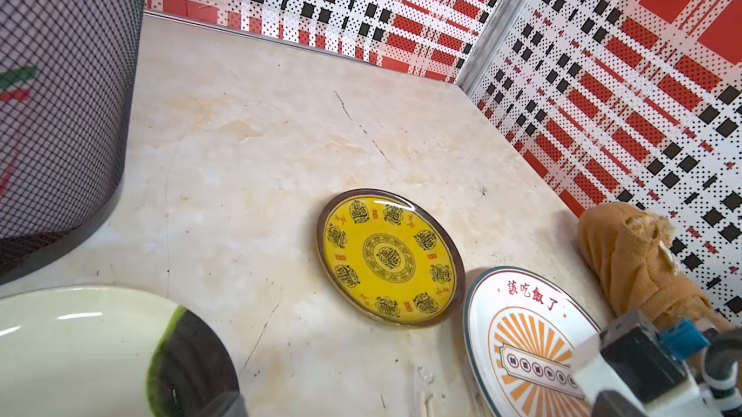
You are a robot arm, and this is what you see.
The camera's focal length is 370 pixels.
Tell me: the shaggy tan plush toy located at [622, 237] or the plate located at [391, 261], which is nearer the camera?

The plate.

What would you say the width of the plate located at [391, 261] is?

Approximately 14.4 centimetres.

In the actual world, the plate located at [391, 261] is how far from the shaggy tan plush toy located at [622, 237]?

Approximately 29.5 centimetres.

